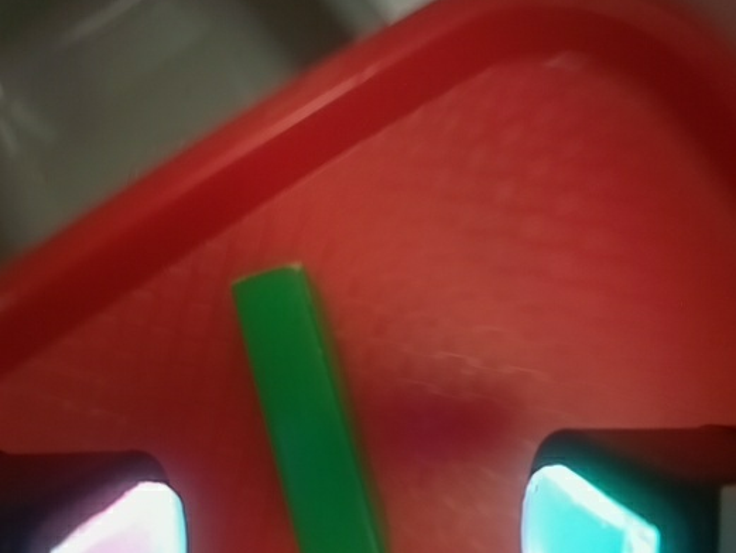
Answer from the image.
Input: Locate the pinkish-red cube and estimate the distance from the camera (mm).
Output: no pinkish-red cube visible
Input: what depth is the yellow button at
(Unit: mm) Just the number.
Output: can't see any yellow button
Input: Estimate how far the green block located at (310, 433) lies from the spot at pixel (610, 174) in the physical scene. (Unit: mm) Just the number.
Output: 112
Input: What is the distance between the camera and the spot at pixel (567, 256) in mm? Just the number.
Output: 133
